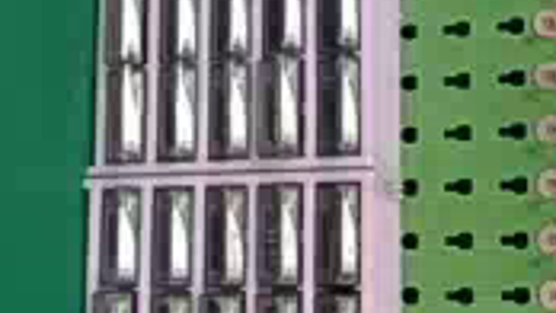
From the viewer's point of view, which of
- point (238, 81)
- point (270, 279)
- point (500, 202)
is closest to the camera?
point (270, 279)

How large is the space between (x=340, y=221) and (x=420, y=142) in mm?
186

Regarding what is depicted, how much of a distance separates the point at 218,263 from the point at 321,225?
80 millimetres

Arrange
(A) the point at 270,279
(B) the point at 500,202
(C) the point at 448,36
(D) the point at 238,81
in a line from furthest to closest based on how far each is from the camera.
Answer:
1. (C) the point at 448,36
2. (B) the point at 500,202
3. (D) the point at 238,81
4. (A) the point at 270,279

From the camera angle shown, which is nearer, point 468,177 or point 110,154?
point 110,154

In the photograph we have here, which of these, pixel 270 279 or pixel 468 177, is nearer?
pixel 270 279

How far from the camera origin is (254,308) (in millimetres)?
495

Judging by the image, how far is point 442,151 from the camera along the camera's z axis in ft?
2.057

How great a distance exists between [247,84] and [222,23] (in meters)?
0.055

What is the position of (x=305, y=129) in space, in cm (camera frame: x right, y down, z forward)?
(2.1, -1.9, 51.1)

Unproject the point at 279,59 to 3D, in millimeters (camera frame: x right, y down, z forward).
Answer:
(3, -70, 520)

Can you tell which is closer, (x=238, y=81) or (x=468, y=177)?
(x=238, y=81)

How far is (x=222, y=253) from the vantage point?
511mm

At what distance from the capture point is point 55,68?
538 mm

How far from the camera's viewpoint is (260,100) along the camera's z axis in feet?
1.718

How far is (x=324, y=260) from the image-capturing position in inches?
19.17

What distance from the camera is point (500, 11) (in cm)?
63.4

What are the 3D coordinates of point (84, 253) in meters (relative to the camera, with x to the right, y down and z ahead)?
(-0.145, 0.076, 0.551)

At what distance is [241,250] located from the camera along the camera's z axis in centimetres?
50.3

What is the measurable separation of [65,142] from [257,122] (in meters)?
0.142

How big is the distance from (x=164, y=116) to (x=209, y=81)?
44 mm

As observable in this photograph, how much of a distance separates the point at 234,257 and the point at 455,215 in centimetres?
22.1

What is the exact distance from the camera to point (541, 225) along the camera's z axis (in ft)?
1.924
